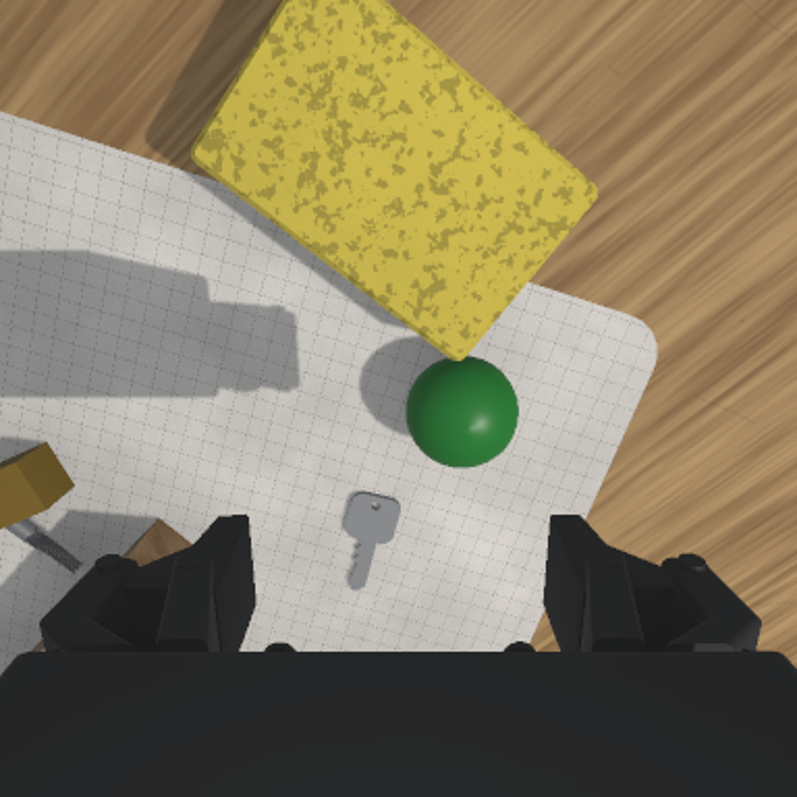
Query: How far above or below the gripper's pointing line is the ball seen at (461, 411) in the wrist camera image in centimeters?
Result: Looks like 0.7 centimeters up.
Query: How far above or below the gripper's pointing line is the spot at (98, 19) in the wrist camera image in centimeters?
Result: Looks like 13.7 centimeters up.
Query: How far above or below the gripper's pointing line is the sponge seen at (393, 167) in the wrist camera image in centimeters?
Result: Looks like 8.7 centimeters up.
Query: How far are the pincers' tips from the bolt seen at (38, 540) in centimeters?
Result: 20.4 centimeters, roughly.
Query: Q: how far are the fingertips from the block seen at (21, 486) in centimeters?
Result: The gap is 18.3 centimeters.
Query: my fingertips and the key seen at (370, 530): how far apart in centimeters?
Result: Estimated at 13.4 centimeters.
Query: Aligning with the spot at (183, 243). Lateral correction? Vertical correction in centimeters?
Result: Jog 8.3 centimeters to the left and 6.1 centimeters up.
